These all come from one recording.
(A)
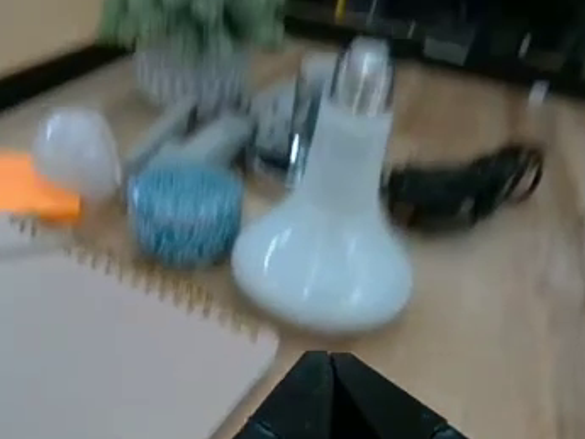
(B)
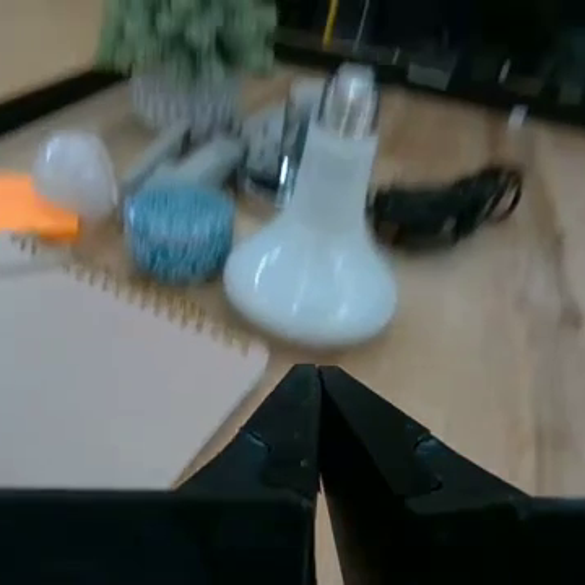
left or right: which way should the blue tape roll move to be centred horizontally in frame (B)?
right

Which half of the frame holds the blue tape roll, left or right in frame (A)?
left

